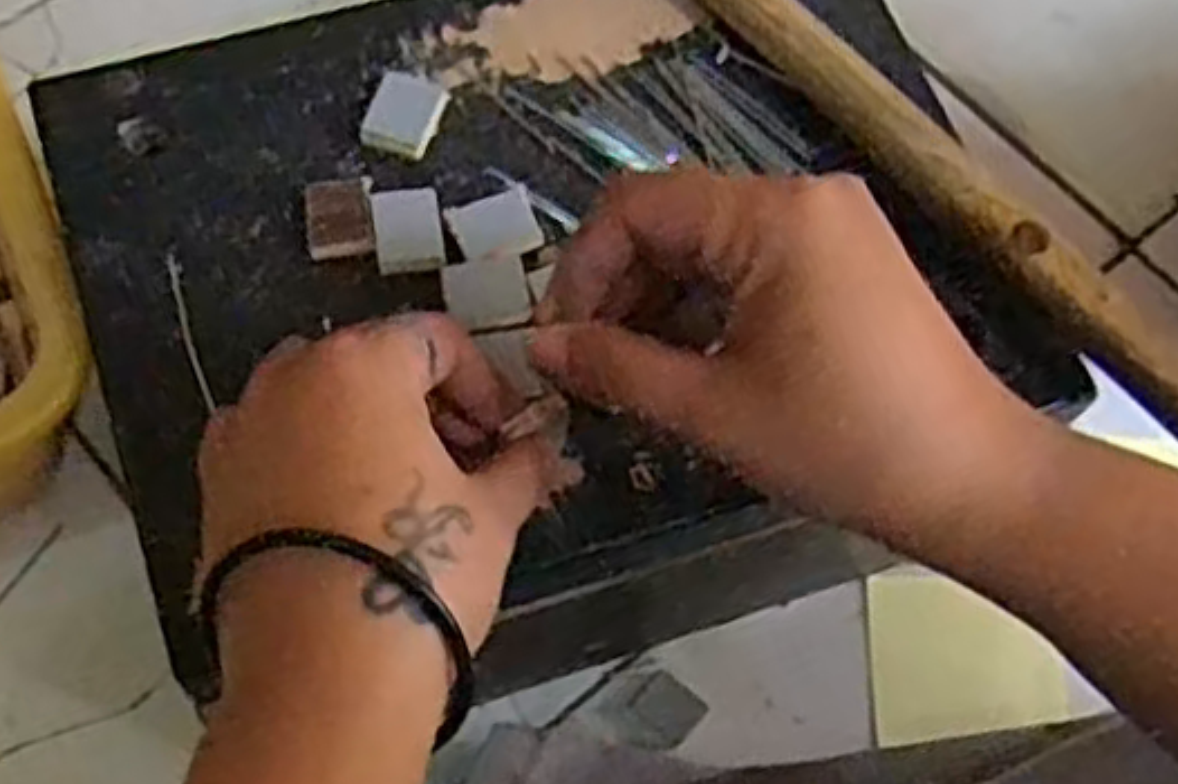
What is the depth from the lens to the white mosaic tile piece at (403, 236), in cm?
38.4
